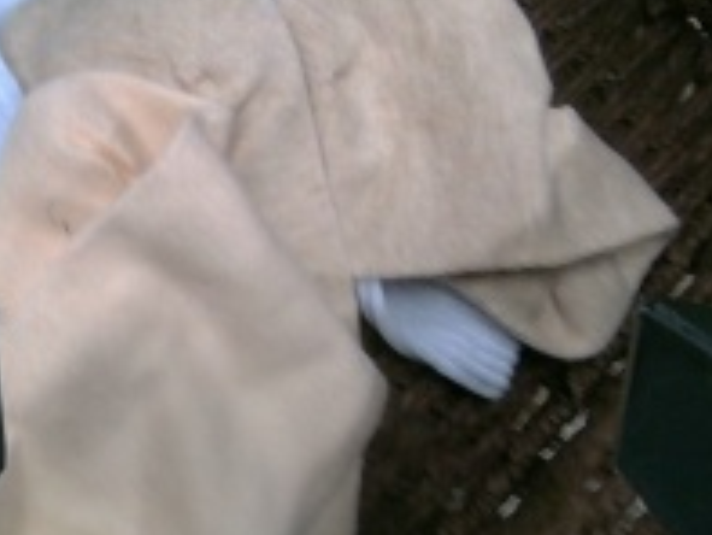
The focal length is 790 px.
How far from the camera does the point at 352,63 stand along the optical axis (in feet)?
0.65

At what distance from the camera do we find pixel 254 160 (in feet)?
0.59

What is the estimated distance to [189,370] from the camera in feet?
0.52

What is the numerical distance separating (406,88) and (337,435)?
0.09m

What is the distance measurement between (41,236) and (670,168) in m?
0.18

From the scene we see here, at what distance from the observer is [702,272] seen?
226 millimetres

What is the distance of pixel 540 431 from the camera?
0.22 meters

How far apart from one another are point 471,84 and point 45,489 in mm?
134

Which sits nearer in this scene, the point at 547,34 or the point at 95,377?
the point at 95,377

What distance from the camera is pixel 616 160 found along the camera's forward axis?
0.21 meters

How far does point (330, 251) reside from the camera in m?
0.19

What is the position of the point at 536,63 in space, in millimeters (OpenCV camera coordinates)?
(43, -50, 204)

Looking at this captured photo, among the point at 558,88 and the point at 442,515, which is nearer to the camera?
the point at 442,515

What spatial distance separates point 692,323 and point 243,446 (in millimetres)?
99

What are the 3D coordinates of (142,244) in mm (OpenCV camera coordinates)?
(-42, -5, 150)

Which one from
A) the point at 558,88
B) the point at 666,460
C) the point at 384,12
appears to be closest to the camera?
the point at 666,460

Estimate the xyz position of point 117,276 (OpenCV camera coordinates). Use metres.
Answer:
(-0.047, 0.002, 0.150)

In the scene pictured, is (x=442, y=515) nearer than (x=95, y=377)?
No

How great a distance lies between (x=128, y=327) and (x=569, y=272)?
0.11 meters

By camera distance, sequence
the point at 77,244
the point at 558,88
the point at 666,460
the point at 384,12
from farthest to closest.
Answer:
the point at 558,88, the point at 384,12, the point at 77,244, the point at 666,460

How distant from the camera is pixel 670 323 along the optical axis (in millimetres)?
92

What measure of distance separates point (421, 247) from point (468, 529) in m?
0.07

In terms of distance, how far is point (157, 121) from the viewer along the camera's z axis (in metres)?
0.16
